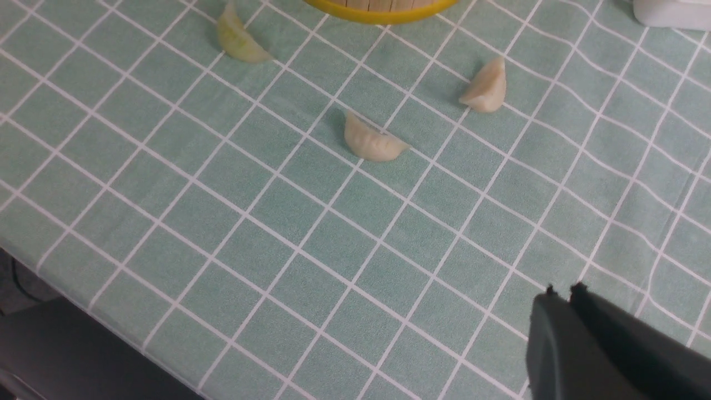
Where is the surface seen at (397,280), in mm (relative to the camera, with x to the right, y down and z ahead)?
(24, 54, 378)

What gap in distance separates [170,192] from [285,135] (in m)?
0.10

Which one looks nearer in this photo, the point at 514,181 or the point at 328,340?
the point at 328,340

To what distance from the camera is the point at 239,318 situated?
363 mm

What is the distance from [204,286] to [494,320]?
21.5cm

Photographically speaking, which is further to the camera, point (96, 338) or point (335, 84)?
point (96, 338)

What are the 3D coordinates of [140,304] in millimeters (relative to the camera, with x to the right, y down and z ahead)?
(-160, 67, 360)

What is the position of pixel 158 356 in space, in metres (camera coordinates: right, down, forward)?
(-0.145, 0.102, 0.353)

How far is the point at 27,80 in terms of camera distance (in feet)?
1.31

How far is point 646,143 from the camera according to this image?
426 millimetres

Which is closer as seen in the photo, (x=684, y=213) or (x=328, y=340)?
(x=328, y=340)

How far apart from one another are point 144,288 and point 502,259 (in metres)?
0.27

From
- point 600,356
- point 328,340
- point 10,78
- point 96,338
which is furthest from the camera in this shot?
point 96,338

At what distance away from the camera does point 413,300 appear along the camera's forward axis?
1.231 ft

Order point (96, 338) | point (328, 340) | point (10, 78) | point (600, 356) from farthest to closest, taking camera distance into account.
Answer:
point (96, 338) → point (10, 78) → point (328, 340) → point (600, 356)

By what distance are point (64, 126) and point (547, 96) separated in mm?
391

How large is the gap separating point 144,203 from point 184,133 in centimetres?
6.2

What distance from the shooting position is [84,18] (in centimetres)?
41.7

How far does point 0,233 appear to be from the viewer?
36.6 cm

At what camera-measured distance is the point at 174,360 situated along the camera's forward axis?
35.2 cm

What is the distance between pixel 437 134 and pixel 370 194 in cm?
7.6

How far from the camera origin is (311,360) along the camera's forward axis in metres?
0.36

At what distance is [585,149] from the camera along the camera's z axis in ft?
1.38
